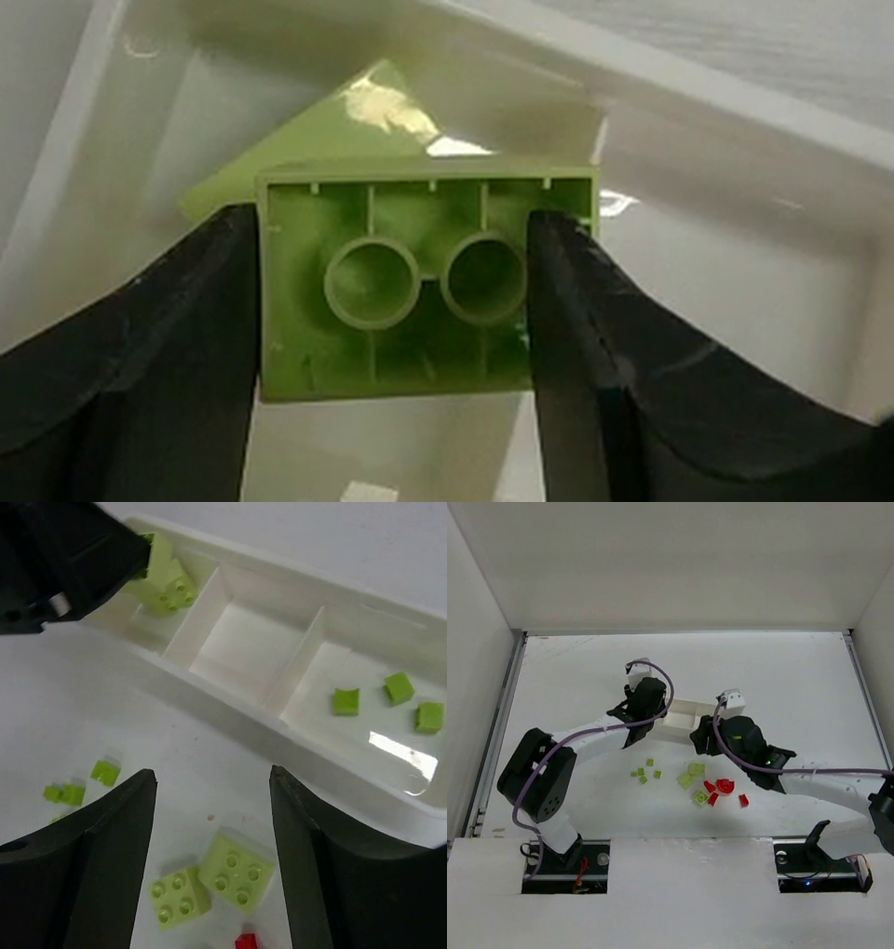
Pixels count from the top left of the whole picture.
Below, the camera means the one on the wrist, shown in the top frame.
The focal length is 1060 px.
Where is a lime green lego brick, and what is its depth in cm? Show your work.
Location: (395, 278)
Opposite edges: (425, 160), (434, 393)
Apparent span = √((434 - 425)² + (393 - 160)²) = 233 px
Actual span ≈ 3.3 cm
Depth = focal length · actual span / apparent span = 1060 · 3.3 / 233 = 15.0 cm
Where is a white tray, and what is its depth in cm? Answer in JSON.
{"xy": [111, 90], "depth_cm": 17.1}
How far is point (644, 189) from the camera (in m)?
0.236
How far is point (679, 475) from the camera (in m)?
0.067
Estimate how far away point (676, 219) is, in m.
0.239
